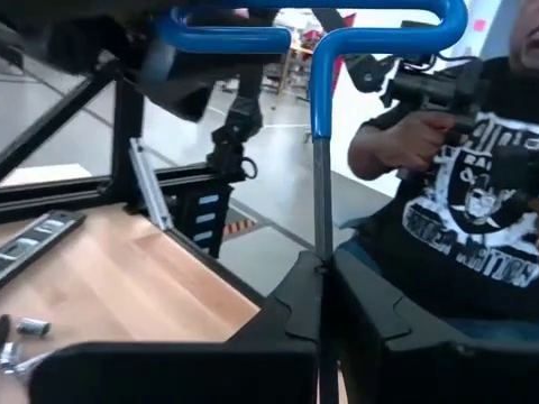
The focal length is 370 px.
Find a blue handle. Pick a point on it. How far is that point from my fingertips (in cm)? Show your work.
Where the fingertips would meet: pixel (330, 268), depth: about 11.0 cm
Blue handle: pixel (202, 39), depth: about 11.3 cm
Forward = object depth - fingertip depth = 11.3 - 11.0 = 0.3 cm
Right of the fingertips: about -3.9 cm
Down from the fingertips: about -7.0 cm
Total distance = sqrt(forward^2 + right^2 + down^2) = sqrt(0.3^2 + (-3.9)^2 + (-7.0)^2) = 8.0 cm
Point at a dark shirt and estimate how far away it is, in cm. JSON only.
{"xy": [447, 239], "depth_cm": 64.3}
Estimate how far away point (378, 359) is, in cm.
6.1
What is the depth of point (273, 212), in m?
2.527
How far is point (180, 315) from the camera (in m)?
0.406
